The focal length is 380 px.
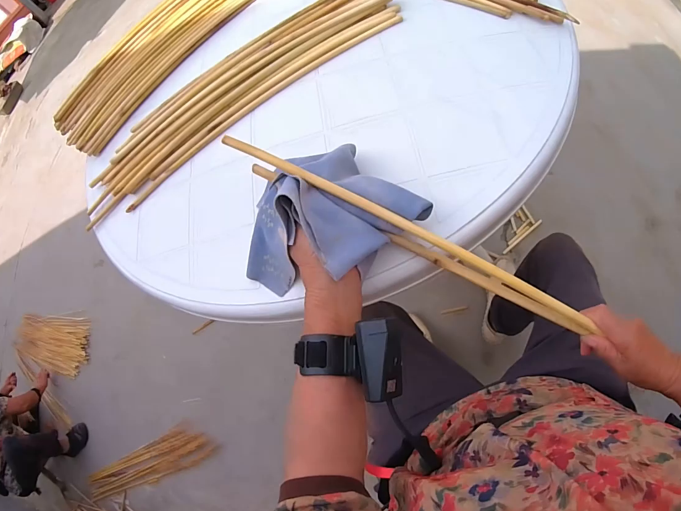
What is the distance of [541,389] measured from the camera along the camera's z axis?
1.236ft

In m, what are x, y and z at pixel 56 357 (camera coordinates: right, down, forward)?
(-1.494, 0.496, 1.522)

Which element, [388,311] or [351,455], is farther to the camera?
[388,311]

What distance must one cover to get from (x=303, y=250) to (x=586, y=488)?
299mm

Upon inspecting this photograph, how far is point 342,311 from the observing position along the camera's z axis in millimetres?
338

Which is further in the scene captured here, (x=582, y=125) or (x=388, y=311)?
(x=582, y=125)

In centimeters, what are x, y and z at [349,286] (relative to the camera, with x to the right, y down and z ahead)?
(0.8, 2.8, 34.9)

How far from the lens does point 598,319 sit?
12.18 inches

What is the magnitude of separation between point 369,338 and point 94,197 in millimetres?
551

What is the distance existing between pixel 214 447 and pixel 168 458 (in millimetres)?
239

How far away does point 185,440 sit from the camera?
3.798 feet

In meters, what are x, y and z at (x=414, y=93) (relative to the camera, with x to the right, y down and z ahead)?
(0.090, -0.204, 0.442)

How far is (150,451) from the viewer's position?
47.04 inches

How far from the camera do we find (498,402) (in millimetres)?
383

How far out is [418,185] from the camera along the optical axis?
0.407m

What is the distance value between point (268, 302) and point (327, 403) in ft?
0.507

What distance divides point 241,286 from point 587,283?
53.6 cm

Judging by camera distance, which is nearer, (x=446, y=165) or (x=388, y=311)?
(x=446, y=165)

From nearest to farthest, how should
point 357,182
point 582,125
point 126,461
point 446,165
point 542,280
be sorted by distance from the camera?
point 357,182 → point 446,165 → point 542,280 → point 582,125 → point 126,461

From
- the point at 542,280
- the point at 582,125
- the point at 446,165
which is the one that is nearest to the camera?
the point at 446,165

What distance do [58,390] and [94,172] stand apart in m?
1.577

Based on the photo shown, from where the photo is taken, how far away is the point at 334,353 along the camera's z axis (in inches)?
12.60

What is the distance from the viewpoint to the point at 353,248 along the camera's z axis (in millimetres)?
338
